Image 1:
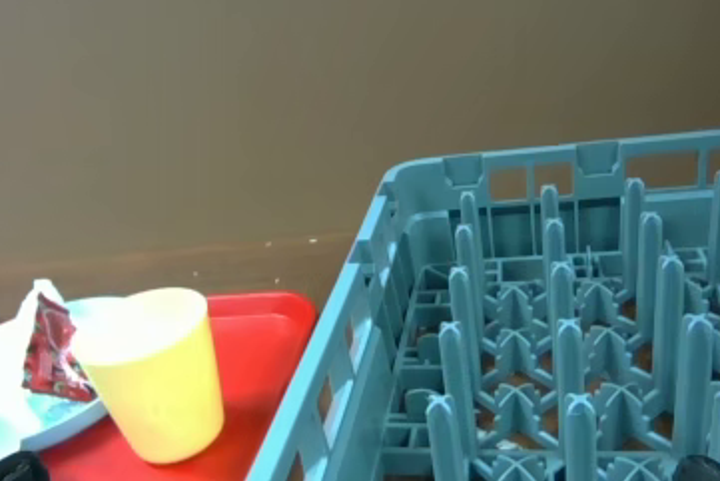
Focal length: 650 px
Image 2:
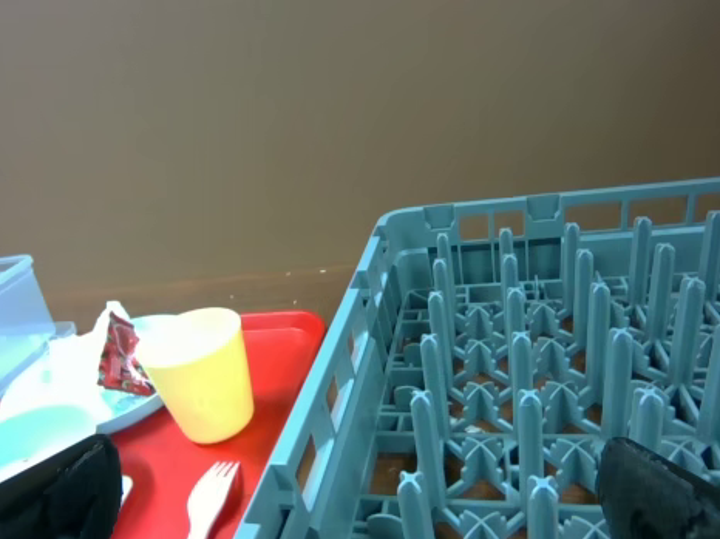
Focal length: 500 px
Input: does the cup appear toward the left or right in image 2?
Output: Left
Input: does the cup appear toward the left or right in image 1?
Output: Left
